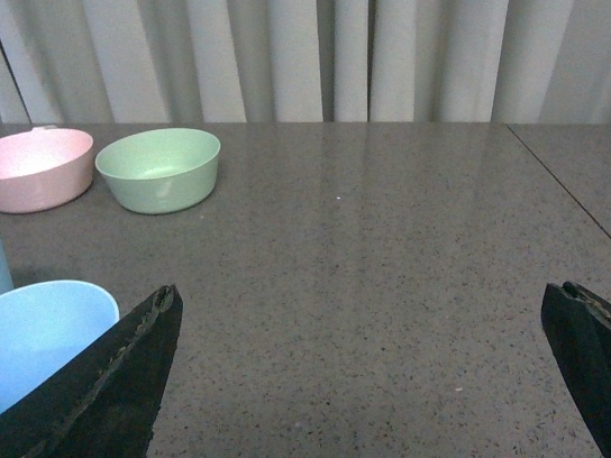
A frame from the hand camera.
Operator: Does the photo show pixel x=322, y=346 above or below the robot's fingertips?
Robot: below
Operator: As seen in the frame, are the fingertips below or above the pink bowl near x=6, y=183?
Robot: below
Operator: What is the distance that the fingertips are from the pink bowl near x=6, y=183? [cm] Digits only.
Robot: 40.4
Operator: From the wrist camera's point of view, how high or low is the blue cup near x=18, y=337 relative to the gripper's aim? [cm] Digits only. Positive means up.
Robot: -9.4
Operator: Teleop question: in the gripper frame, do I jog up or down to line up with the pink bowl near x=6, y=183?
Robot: down
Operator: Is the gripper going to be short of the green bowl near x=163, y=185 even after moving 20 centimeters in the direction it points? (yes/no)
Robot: yes
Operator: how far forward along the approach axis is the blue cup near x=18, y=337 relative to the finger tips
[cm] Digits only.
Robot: 7.1
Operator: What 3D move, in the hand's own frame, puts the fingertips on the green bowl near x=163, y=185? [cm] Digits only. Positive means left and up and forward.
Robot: (14.0, -12.0, 26.6)
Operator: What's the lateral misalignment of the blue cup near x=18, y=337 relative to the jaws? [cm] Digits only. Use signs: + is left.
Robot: 14.8
